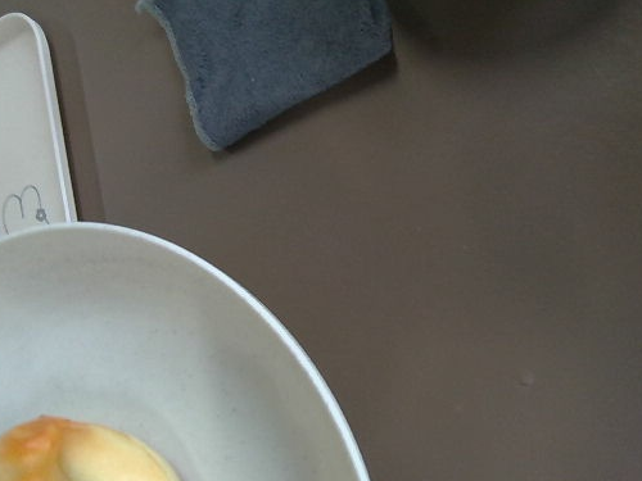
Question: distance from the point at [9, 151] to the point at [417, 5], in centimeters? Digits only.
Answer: 31.2

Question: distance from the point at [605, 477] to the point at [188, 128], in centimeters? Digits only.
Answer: 29.0

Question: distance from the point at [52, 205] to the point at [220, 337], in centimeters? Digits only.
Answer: 28.8

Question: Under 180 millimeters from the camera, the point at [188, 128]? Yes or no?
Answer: No

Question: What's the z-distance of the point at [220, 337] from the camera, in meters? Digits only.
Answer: 0.181

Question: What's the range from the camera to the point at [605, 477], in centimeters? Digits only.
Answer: 24.9

